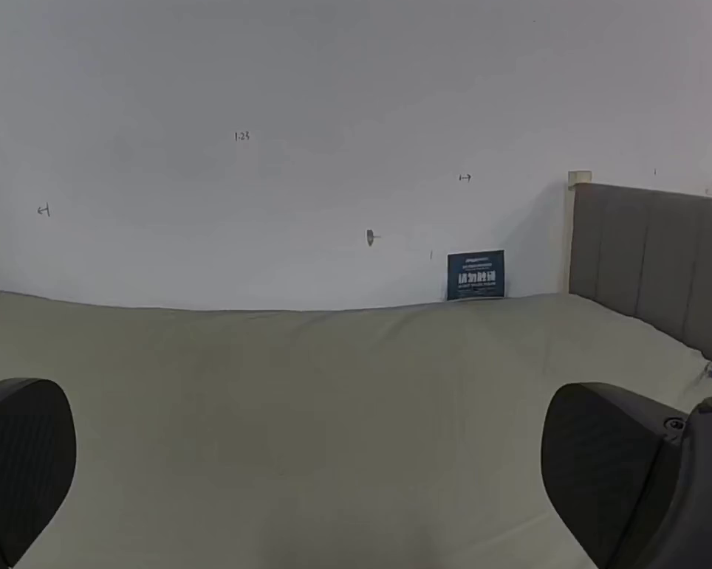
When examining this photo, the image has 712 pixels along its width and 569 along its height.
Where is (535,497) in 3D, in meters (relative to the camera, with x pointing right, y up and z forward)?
(0.214, -0.265, 0.449)

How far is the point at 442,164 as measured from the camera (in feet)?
3.60

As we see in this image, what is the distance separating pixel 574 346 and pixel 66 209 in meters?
1.34

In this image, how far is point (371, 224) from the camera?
3.681 ft

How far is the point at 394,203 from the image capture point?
111.2cm

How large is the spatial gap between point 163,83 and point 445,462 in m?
1.07

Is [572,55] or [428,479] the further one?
[572,55]

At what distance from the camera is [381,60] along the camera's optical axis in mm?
994

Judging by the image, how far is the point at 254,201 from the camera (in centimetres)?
106.7

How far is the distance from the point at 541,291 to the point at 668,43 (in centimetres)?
101.4

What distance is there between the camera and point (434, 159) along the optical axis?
109.0cm

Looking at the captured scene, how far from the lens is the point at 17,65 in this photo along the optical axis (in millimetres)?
858

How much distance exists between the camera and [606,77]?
1076 millimetres

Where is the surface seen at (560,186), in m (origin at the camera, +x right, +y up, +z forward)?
(0.626, 0.265, 1.157)

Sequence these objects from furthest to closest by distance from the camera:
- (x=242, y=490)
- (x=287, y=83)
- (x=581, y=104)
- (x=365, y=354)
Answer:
(x=581, y=104)
(x=287, y=83)
(x=365, y=354)
(x=242, y=490)

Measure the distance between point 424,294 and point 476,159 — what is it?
40.6 centimetres

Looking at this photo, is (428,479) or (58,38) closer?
(428,479)

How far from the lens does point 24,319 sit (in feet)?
2.86

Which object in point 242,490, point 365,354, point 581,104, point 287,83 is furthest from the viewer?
point 581,104

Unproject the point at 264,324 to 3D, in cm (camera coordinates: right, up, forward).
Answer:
(-21.9, -10.2, 101.4)

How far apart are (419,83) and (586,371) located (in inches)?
32.04

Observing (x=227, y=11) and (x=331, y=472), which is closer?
(x=331, y=472)

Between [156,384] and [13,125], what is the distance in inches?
37.56
